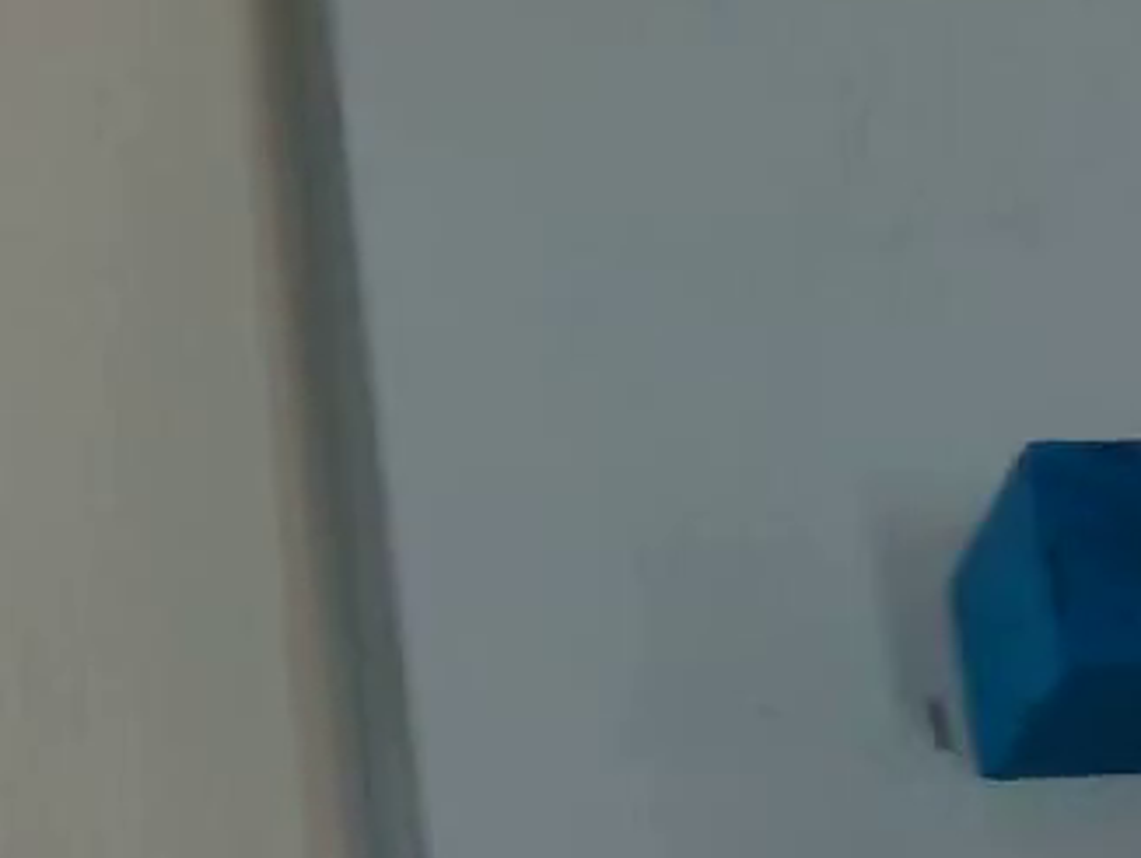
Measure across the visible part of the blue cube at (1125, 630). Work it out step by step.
True size ≈ 6.6 cm
Endpoints: (1125, 439), (1125, 772)
Size in the image = 772 - 439 = 333 px
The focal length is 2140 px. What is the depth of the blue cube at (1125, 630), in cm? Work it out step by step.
Distance = focal length · true size / size in the image = 2140 · 6.6 / 333 = 42.4 cm
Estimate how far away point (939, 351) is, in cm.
48.5
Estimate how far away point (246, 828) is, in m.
0.400
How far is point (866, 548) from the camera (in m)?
0.454
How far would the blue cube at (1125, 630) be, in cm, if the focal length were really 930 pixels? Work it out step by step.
Distance = focal length · true size / size in the image = 930 · 6.6 / 333 = 18.4 cm
